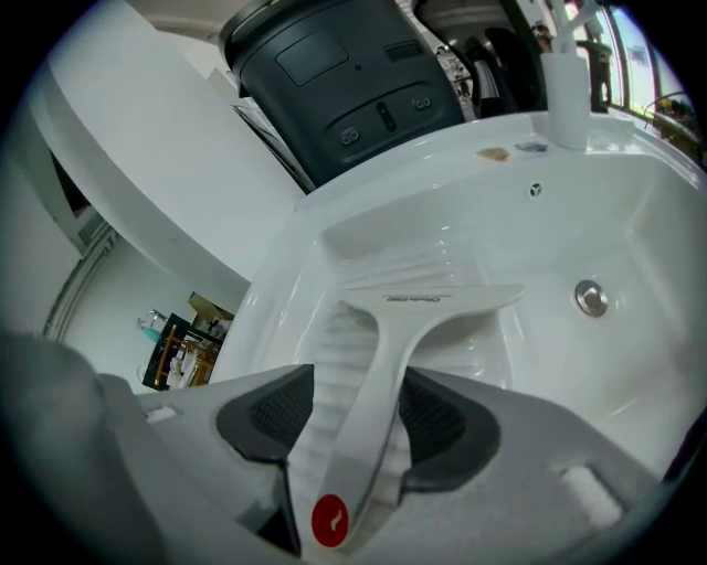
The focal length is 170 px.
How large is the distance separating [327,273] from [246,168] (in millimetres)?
215

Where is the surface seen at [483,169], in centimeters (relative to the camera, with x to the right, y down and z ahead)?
(13.9, -12.4, 13.5)

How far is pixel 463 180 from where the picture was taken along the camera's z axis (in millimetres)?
143

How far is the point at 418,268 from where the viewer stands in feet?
0.571

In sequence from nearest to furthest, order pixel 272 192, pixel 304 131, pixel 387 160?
1. pixel 387 160
2. pixel 272 192
3. pixel 304 131

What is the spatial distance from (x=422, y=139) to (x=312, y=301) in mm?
267

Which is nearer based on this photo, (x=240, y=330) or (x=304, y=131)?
(x=240, y=330)

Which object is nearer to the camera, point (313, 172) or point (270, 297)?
point (270, 297)

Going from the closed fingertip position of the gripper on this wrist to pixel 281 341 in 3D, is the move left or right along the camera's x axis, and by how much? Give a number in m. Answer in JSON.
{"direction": "left", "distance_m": 0.066}

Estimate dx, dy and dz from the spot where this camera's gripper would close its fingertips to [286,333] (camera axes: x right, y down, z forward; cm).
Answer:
(-6.3, -0.1, 5.0)

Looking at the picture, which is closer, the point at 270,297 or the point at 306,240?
the point at 270,297

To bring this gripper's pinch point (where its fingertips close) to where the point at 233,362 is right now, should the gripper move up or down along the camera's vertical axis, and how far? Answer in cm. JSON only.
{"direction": "down", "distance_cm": 2.7}

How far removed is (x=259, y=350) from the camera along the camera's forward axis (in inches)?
5.46

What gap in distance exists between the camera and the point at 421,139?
18.3cm

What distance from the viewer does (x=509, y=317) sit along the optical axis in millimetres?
106

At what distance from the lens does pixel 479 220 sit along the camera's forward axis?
152 mm

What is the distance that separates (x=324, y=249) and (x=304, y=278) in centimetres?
5.6

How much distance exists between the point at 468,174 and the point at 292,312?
0.792 feet

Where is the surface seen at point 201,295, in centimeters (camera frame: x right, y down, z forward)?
(-31.5, 2.6, 26.8)

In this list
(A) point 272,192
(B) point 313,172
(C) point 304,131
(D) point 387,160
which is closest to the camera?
(D) point 387,160

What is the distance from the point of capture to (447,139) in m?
0.168

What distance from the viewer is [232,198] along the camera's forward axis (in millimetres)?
184

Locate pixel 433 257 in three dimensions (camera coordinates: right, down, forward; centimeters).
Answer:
(8.4, -2.7, 17.1)

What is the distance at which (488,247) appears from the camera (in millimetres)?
146

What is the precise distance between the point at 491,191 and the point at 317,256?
0.218 meters

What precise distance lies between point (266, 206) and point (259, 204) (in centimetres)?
1.4

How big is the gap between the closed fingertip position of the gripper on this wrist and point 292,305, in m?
0.091
